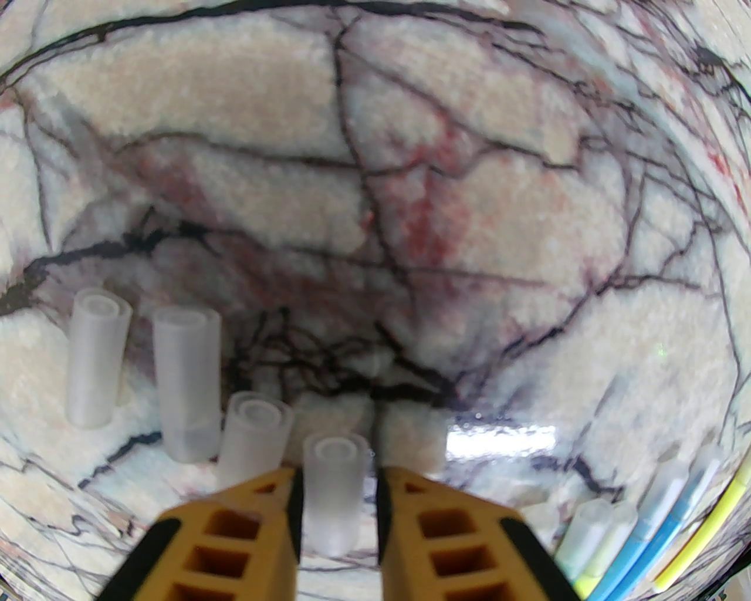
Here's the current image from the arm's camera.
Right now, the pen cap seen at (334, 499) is 0.9 centimeters from the gripper tips.
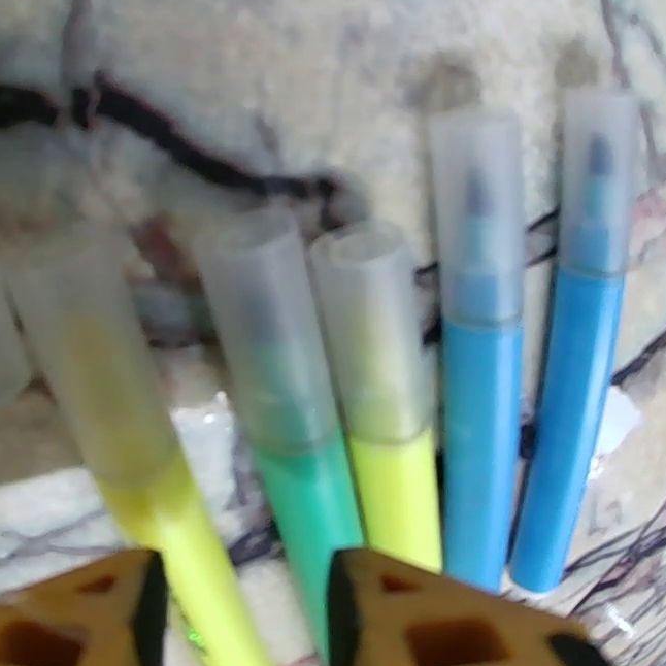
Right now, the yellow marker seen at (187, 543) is 1.2 centimeters from the gripper tips.
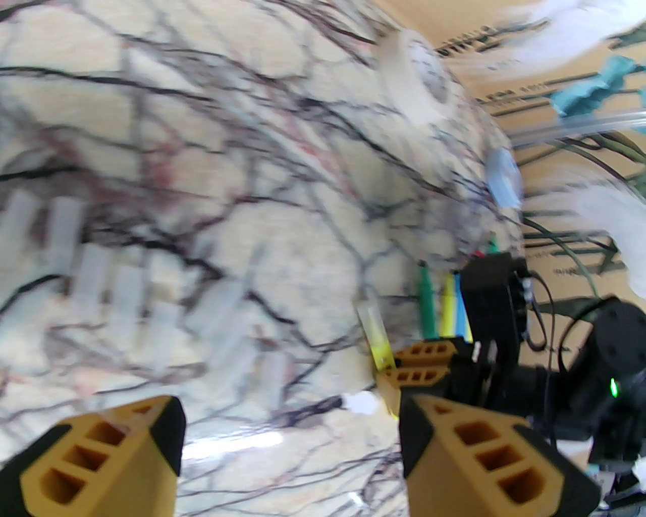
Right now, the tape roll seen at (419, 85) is 31.1 centimeters from the gripper tips.
